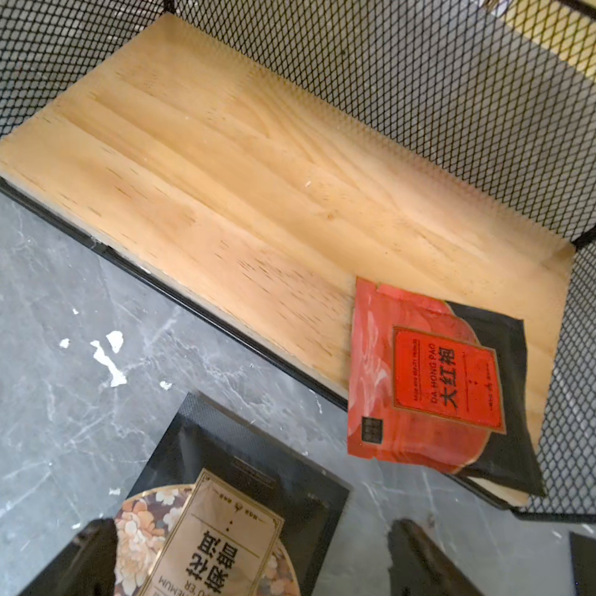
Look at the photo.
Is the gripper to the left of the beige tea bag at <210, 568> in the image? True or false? false
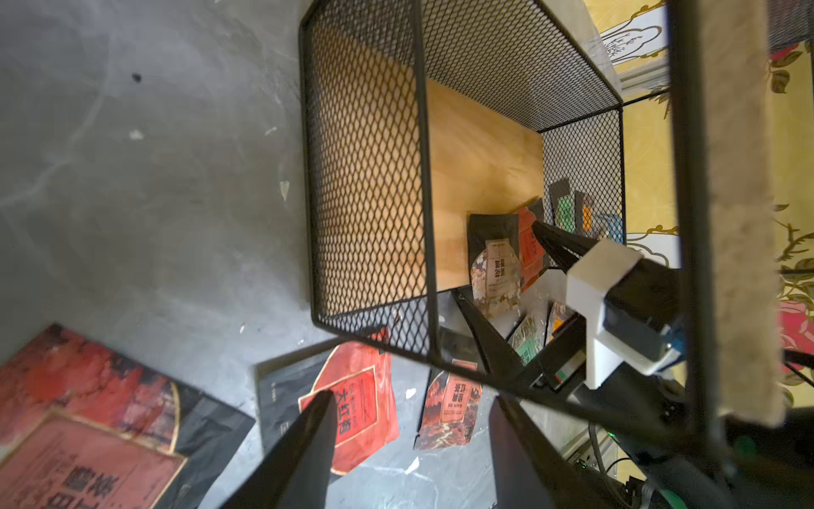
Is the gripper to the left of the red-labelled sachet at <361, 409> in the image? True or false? false
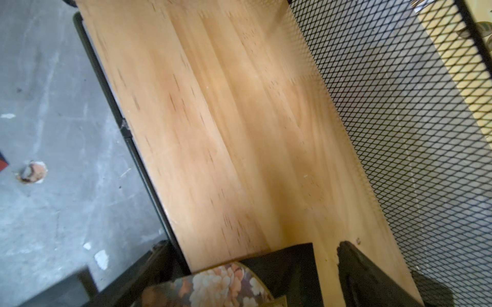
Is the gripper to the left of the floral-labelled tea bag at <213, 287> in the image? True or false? false
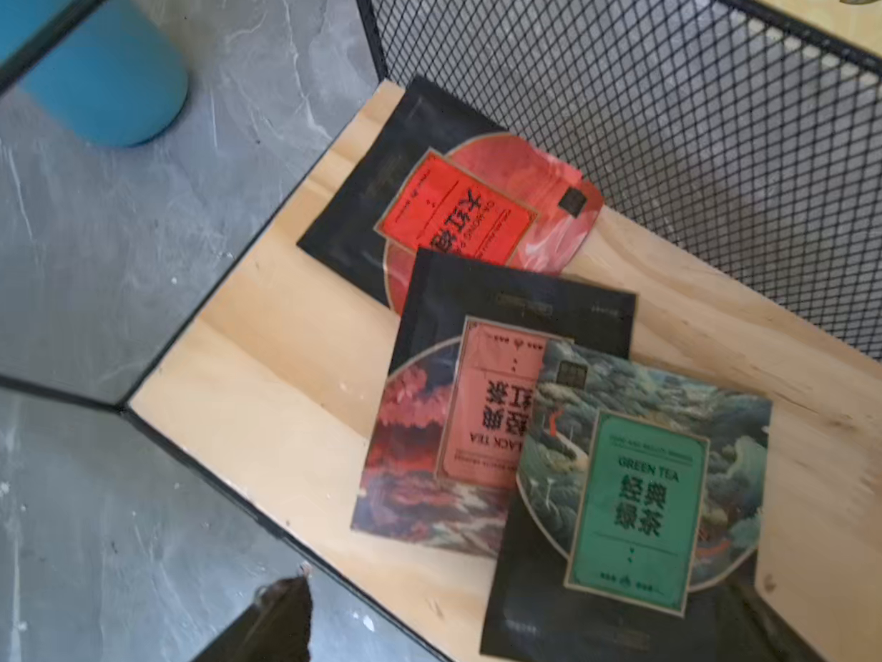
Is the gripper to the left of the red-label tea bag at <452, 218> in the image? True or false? false
